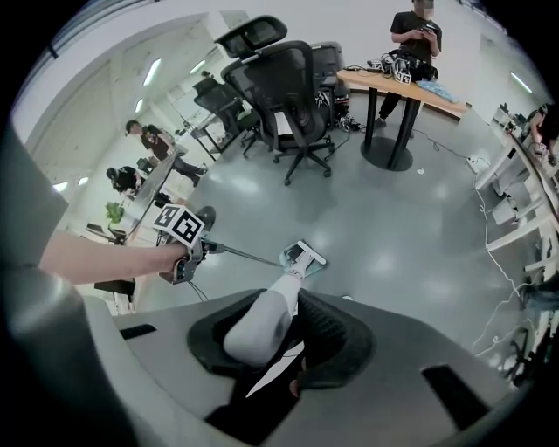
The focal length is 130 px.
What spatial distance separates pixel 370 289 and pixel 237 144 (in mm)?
2769

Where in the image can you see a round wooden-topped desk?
(430, 96)

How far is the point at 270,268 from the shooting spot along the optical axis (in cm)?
102.4

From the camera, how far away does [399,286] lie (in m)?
0.676

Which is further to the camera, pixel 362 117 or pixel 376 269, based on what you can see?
pixel 362 117

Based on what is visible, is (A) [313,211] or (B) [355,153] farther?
(B) [355,153]

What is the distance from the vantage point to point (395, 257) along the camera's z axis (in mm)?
765

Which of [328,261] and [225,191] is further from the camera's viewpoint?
[225,191]

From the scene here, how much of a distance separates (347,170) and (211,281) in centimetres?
172.3

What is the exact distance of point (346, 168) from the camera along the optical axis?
3.946 ft

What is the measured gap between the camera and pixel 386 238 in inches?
32.92

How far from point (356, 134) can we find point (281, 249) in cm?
172.1

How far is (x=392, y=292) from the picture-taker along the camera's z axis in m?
0.680

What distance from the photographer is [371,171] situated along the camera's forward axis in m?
1.104

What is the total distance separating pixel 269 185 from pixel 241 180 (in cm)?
45.7

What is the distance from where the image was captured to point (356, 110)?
160.3cm

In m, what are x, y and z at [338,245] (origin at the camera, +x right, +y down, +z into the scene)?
(0.418, 0.158, 0.936)

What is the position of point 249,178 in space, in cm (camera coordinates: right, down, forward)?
(-41.3, -57.8, 157.6)
